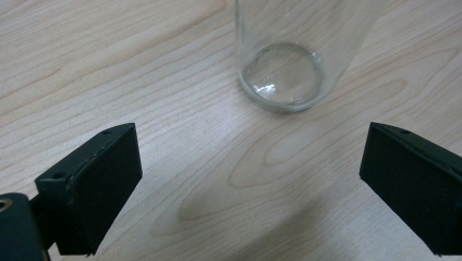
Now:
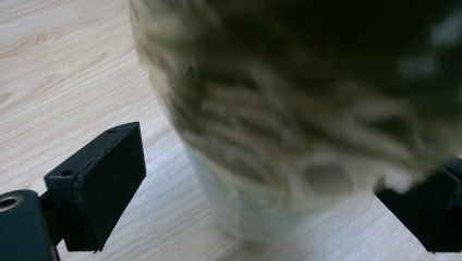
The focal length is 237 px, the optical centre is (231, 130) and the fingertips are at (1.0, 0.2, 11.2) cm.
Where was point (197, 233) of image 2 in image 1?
[228, 106]
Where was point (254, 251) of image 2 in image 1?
[289, 120]
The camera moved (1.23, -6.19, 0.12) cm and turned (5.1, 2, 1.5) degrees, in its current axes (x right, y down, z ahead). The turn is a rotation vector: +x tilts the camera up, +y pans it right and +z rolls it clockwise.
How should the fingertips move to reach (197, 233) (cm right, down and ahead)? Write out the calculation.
Same point in image 1: (228, 106)
Lens distortion: small
With the camera's turn undone = (228, 106) rotated by (-5.1, -2, -1.5) degrees = (219, 127)
Parallax in y = 127 - 233 = -106 px
Pixels from centre = 127 - 130 = -3 px
Depth = (focal length * move down - pixels from centre * move ahead) / parallax = (237 * (-6.19) - (-3) * 0.12) / (-106) = (-1467.03 - (-0.36)) / (-106) = -1466.67 / (-106) = 13.8 cm
Right of the camera = (x - centre x) * depth / focal length = (197 - 231) * 13.8 / 237 = -2.0 cm
Down from the camera = (y - centre y) * depth / focal length = (233 - 130) * 13.8 / 237 = 6.0 cm
From the fingertips = (right, down, depth) - fingertips = (-2.0, 6.0, 13.8) - (1.0, 0.2, 11.2) = (-3.0, 5.8, 2.6) cm
Is that point where the fingertips would close? no
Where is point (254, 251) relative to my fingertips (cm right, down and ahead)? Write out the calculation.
Same point in image 1: (289, 120)
Lens distortion: small
With the camera's turn undone = (289, 120) rotated by (-5.1, -2, -1.5) degrees = (280, 140)
Parallax in y = 140 - 251 = -111 px
Pixels from centre = 140 - 130 = 10 px
Depth = (focal length * move down - pixels from centre * move ahead) / parallax = (237 * (-6.19) - 10 * 0.12) / (-111) = (-1467.03 - 1.2) / (-111) = -1468.23 / (-111) = 13.2 cm
Right of the camera = (x - centre x) * depth / focal length = (254 - 231) * 13.2 / 237 = 1.3 cm
Down from the camera = (y - centre y) * depth / focal length = (251 - 130) * 13.2 / 237 = 6.7 cm
From the fingertips = (right, down, depth) - fingertips = (1.3, 6.7, 13.2) - (1.0, 0.2, 11.2) = (0.3, 6.5, 2.0) cm
Is that point where the fingertips would close? no
